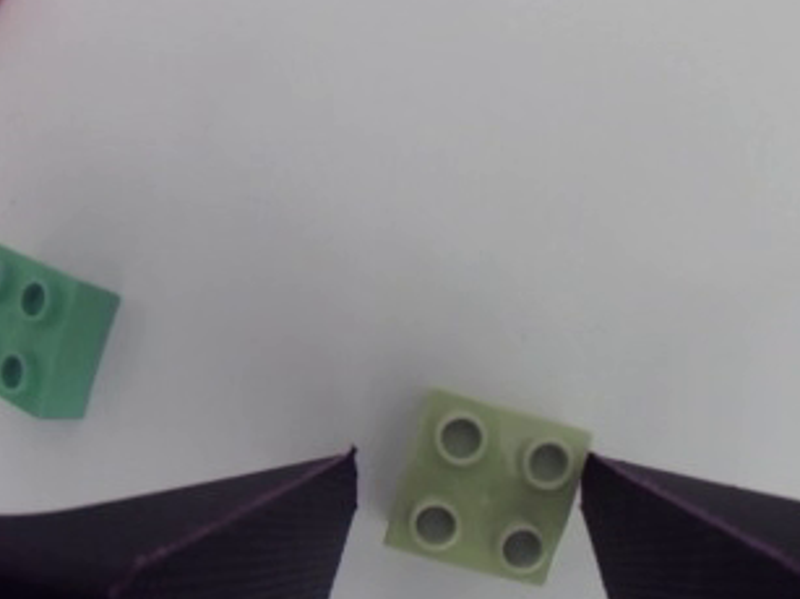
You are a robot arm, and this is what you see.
From the lens, the lime brick is about 10.2 cm away.
The true width of the lime brick is 3.0 cm.
